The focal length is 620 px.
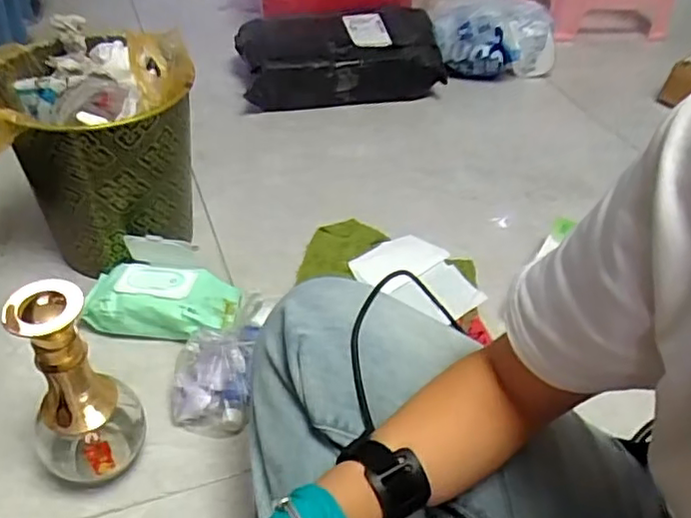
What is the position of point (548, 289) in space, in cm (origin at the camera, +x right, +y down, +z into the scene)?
(12.2, 1.9, 37.6)

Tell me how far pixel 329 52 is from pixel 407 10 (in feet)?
0.78

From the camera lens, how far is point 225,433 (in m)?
0.67

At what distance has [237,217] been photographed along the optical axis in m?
0.95

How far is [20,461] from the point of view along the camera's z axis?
2.066 ft

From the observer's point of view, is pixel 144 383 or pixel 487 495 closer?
pixel 487 495

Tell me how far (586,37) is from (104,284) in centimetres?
125.7

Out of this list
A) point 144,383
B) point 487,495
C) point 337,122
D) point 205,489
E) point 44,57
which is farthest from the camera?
point 337,122

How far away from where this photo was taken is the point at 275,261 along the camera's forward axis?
89.4cm

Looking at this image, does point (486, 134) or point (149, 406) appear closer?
point (149, 406)

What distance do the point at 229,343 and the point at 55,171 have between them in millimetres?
281

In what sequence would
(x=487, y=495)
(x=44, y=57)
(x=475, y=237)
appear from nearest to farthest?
(x=487, y=495) → (x=44, y=57) → (x=475, y=237)

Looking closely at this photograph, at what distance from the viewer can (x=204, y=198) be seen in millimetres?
968

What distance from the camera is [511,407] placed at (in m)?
0.42

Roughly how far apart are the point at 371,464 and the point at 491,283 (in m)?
0.52

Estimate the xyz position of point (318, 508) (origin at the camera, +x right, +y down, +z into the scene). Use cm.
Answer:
(-1.6, 14.6, 35.7)

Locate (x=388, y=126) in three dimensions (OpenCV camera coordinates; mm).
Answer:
(80, -246, 1152)

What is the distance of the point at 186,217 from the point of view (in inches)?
33.33

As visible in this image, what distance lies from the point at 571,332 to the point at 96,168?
554mm

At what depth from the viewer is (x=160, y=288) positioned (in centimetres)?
74.6

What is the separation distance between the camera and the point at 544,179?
1.09 m

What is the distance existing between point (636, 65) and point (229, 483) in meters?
1.30

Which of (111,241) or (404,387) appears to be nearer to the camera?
(404,387)
